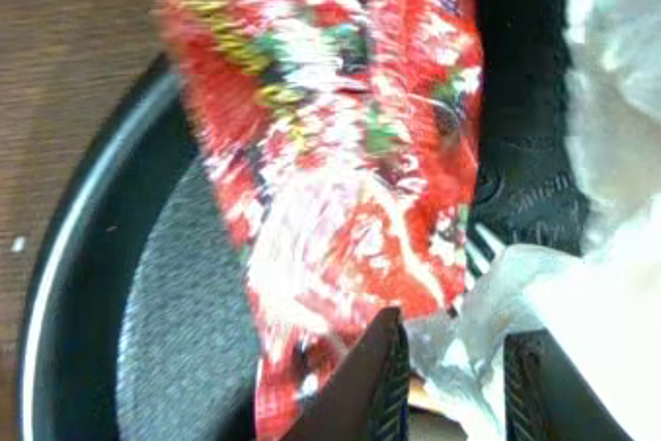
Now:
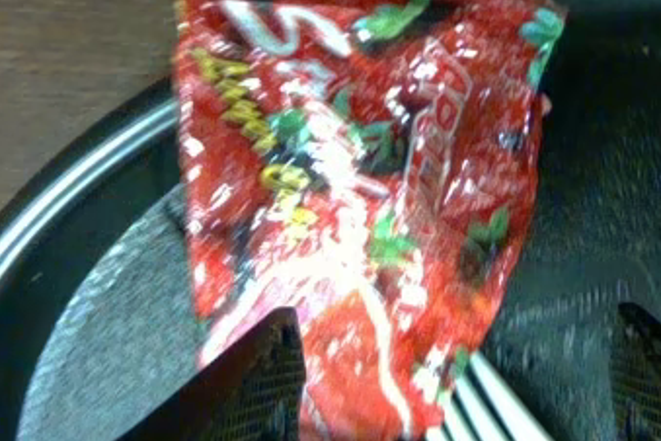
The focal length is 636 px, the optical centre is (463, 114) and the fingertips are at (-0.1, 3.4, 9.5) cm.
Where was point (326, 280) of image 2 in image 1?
[337, 183]
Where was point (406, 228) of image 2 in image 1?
[389, 114]
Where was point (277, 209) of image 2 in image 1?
[281, 125]
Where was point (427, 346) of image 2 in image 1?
[435, 215]
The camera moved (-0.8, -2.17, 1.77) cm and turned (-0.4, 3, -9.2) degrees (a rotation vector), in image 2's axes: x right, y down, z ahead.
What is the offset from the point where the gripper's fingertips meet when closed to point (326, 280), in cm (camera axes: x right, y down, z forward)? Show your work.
Same point in image 1: (337, 183)
Lens distortion: small
Without the rotation = (337, 183) rotated by (0.4, -3, 9.2) degrees = (293, 155)
Parallax in y = 155 - 280 = -125 px
Pixels from centre = 155 - 114 = 41 px
Depth = (focal length * move down - pixels from centre * move ahead) / parallax = (636 * (-2.17) - 41 * 1.77) / (-125) = (-1380.12 - 72.57) / (-125) = -1452.69 / (-125) = 11.6 cm
Right of the camera = (x - centre x) * depth / focal length = (326 - 463) * 11.6 / 636 = -2.5 cm
Down from the camera = (y - centre y) * depth / focal length = (280 - 114) * 11.6 / 636 = 3.0 cm
Offset = (right, down, depth) - fingertips = (-2.5, 3.0, 11.6) - (-0.1, 3.4, 9.5) = (-2.4, -0.4, 2.1) cm
Would closing now pinch that exact spot? no
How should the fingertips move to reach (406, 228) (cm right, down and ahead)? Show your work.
Same point in image 1: (389, 114)
Lens distortion: small
Without the rotation = (389, 114) rotated by (0.4, -3, 9.2) degrees = (356, 95)
Parallax in y = 95 - 228 = -133 px
Pixels from centre = 95 - 114 = -19 px
Depth = (focal length * move down - pixels from centre * move ahead) / parallax = (636 * (-2.17) - (-19) * 1.77) / (-133) = (-1380.12 - (-33.63)) / (-133) = -1346.49 / (-133) = 10.1 cm
Right of the camera = (x - centre x) * depth / focal length = (406 - 463) * 10.1 / 636 = -0.9 cm
Down from the camera = (y - centre y) * depth / focal length = (228 - 114) * 10.1 / 636 = 1.8 cm
Offset = (right, down, depth) - fingertips = (-0.9, 1.8, 10.1) - (-0.1, 3.4, 9.5) = (-0.8, -1.6, 0.6) cm
Would closing now pinch that exact spot? maybe
